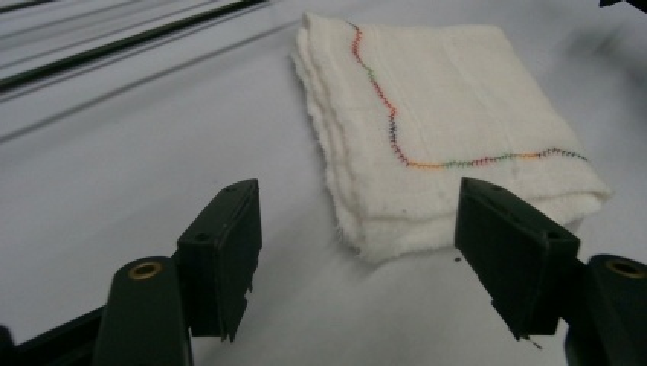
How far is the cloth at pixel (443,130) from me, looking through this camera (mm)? I'd say 166 millimetres.
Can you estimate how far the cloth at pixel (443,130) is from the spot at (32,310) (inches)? Close to 7.1 inches.
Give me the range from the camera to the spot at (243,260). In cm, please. I'd estimate 8.2 centimetres.
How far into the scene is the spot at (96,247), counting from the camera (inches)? About 4.8 inches from the camera.
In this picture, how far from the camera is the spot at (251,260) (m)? 0.089 metres.
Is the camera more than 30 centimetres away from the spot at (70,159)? no
